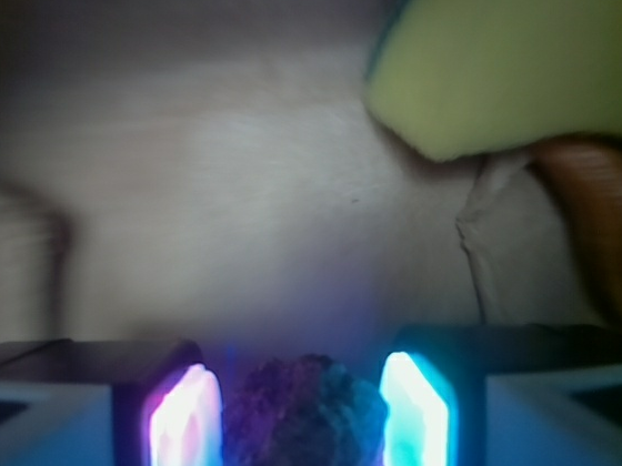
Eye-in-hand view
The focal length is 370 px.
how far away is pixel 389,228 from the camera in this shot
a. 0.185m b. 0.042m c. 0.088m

c.

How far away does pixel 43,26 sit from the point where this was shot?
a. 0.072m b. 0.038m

a.

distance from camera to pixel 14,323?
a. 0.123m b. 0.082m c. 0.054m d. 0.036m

b.

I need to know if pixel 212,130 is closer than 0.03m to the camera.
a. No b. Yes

a.

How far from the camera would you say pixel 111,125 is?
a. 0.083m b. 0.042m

a.

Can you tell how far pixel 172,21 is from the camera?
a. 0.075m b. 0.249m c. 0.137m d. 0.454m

a.

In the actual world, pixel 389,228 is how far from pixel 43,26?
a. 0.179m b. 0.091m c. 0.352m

b.

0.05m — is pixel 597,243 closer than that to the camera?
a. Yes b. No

b.

